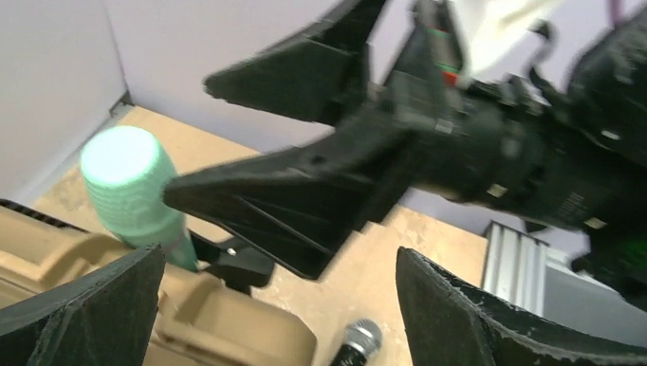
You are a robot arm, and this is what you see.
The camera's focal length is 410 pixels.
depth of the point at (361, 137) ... 13 cm
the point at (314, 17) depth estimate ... 57 cm
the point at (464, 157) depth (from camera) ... 17 cm
